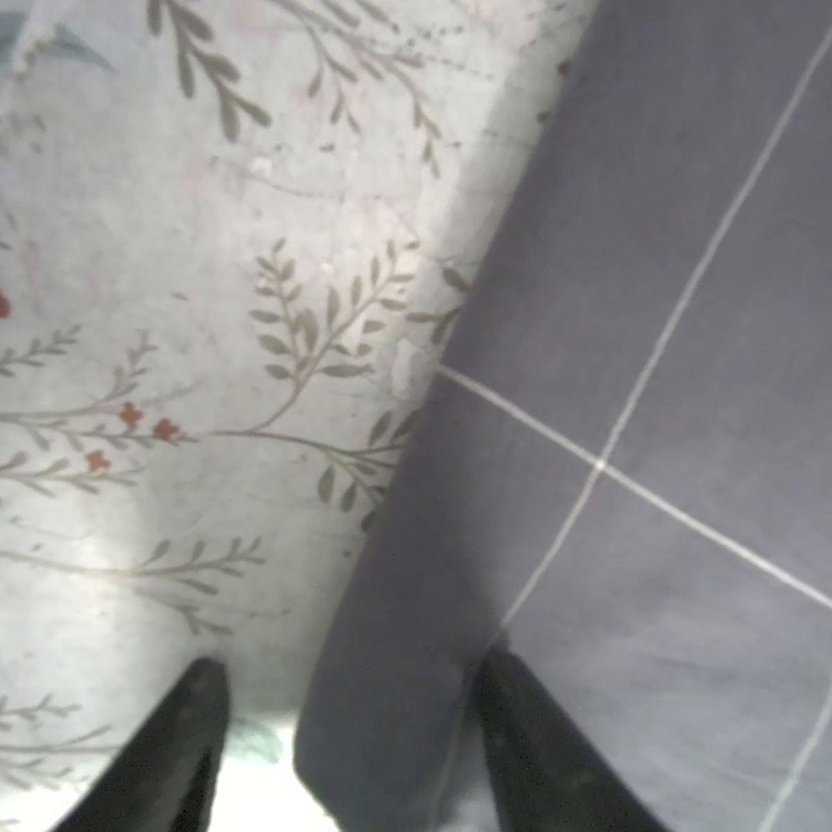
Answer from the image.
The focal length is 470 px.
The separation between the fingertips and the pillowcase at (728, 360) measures 9 cm.
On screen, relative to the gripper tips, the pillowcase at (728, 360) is higher.
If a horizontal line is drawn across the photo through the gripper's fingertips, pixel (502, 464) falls above it.
